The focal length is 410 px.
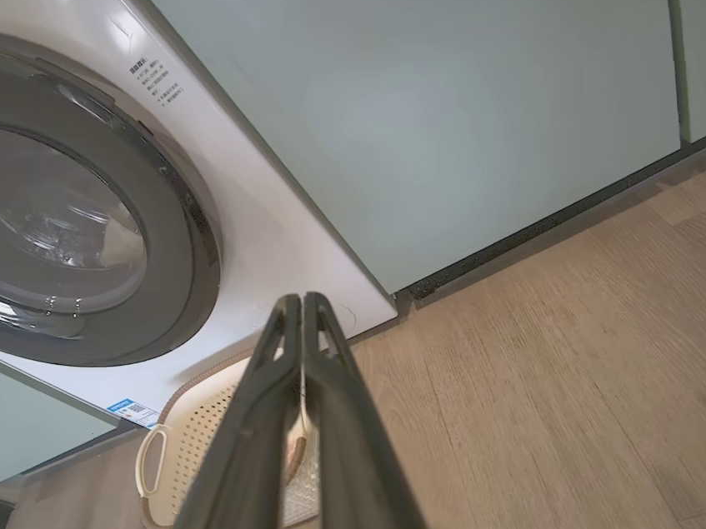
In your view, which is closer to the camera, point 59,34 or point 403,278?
point 59,34

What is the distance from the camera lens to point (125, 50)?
349 mm

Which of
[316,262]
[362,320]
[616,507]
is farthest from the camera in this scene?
[362,320]

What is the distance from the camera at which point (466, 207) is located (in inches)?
21.31

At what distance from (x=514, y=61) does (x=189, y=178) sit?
359mm

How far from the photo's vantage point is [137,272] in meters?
0.522

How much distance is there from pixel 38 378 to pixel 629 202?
0.992m

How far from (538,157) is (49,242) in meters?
0.637

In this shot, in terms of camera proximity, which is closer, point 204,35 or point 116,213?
point 204,35

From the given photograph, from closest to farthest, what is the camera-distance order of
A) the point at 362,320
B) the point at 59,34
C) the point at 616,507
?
the point at 59,34 → the point at 616,507 → the point at 362,320

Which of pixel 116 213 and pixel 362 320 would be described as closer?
pixel 116 213

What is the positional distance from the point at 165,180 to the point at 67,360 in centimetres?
38.7

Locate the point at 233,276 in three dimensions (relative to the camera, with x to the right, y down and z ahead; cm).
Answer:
(-16.7, 1.7, 55.8)

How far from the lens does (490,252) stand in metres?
0.617

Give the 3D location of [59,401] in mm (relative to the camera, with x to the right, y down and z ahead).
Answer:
(-550, 261, 709)

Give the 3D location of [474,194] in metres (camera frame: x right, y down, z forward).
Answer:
(0.150, -0.087, 0.530)

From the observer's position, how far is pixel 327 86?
16.00 inches

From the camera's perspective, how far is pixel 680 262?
1.775 feet

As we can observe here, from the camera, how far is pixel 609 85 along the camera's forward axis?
0.463 metres

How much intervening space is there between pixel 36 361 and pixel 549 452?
2.496 ft

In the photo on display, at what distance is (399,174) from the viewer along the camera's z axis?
0.491 meters

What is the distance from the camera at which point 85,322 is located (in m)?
0.559

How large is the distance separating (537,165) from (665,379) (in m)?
0.271
